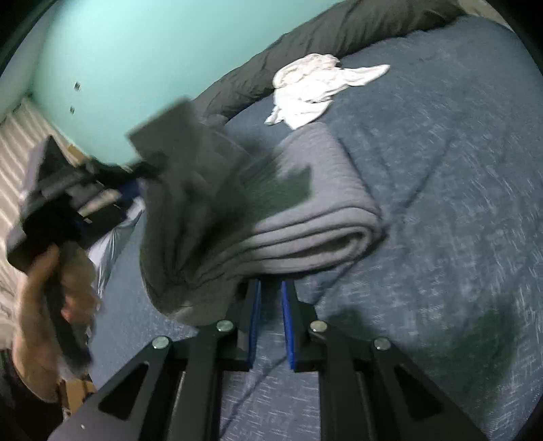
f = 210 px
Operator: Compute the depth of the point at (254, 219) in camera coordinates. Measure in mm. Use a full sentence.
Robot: The distance from the camera to the point at (254, 219) is 211 mm.
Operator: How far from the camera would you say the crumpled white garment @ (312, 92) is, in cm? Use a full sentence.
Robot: Along the camera's viewing axis, the crumpled white garment @ (312, 92) is 44.6 cm out.
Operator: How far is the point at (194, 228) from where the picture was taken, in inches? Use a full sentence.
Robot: From the lens, the point at (194, 228) is about 7.7 in away.
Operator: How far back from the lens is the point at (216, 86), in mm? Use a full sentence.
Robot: Looking through the camera, the point at (216, 86) is about 767 mm away.
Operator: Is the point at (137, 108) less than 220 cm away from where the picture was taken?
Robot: Yep.
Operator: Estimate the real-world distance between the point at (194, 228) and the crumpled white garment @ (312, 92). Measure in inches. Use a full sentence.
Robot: From the point at (194, 228) to the crumpled white garment @ (312, 92) it is 18.8 in.
